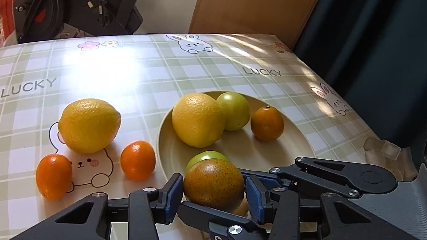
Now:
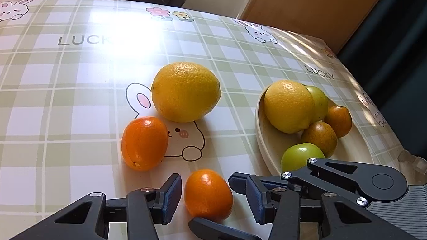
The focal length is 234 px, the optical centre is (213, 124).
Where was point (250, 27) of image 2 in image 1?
[183, 40]
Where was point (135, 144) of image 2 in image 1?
[41, 179]
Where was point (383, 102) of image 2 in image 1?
[348, 88]
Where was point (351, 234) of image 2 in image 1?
on the gripper
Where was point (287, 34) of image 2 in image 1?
[228, 38]
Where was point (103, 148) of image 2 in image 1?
[30, 183]
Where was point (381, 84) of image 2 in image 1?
[342, 70]
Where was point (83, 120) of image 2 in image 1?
[16, 162]
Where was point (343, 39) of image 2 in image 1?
[297, 30]
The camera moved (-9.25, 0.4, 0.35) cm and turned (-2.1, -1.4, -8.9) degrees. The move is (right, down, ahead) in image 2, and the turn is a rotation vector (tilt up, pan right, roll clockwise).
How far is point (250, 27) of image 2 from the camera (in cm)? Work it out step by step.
Same point in image 1: (183, 40)
Lens distortion: too large to triangulate
Depth by eye ≈ 42.8 cm
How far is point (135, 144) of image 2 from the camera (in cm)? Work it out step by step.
Same point in image 1: (41, 179)
Lens distortion: too large to triangulate
Depth by eye ≈ 15.6 cm
